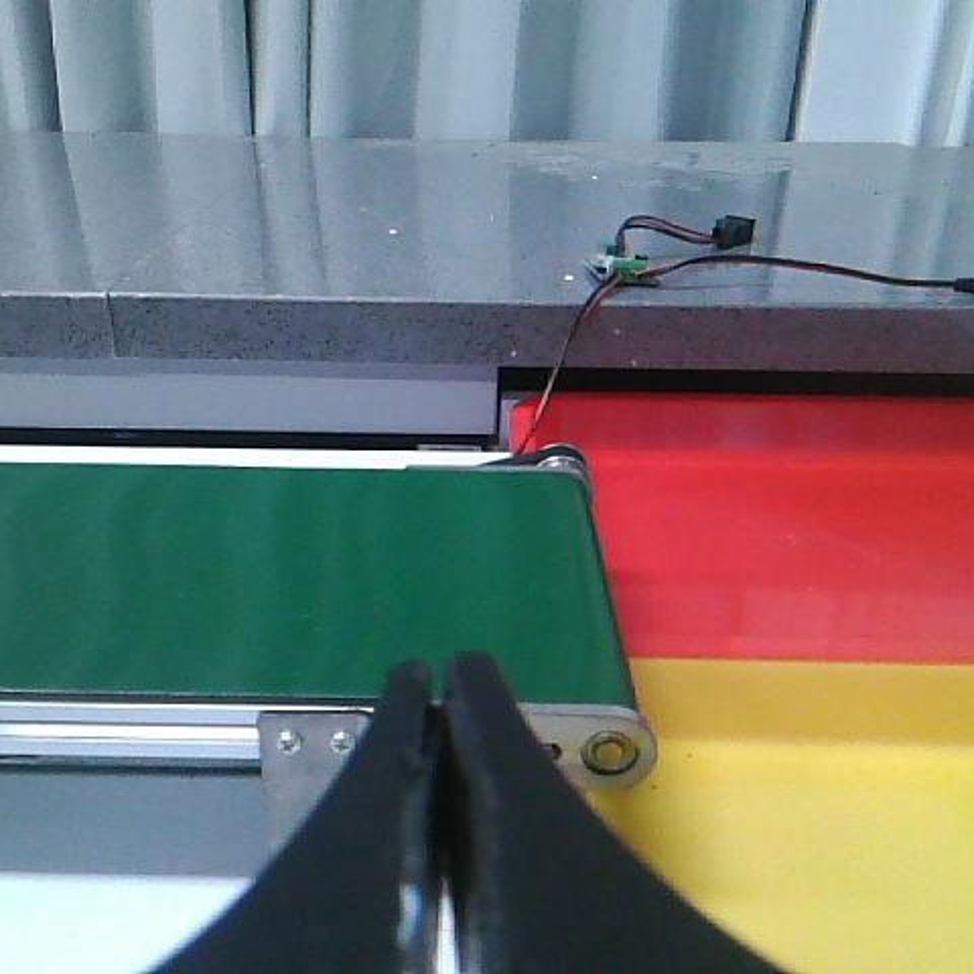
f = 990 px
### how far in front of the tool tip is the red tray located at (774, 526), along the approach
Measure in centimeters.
37.4 cm from the fingertips.

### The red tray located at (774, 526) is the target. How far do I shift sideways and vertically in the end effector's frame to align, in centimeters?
It's 17.7 cm to the right and 14.1 cm down.

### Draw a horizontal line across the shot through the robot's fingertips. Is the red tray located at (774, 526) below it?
No.

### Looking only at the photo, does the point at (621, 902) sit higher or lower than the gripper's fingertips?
The point at (621, 902) is lower in the photo.

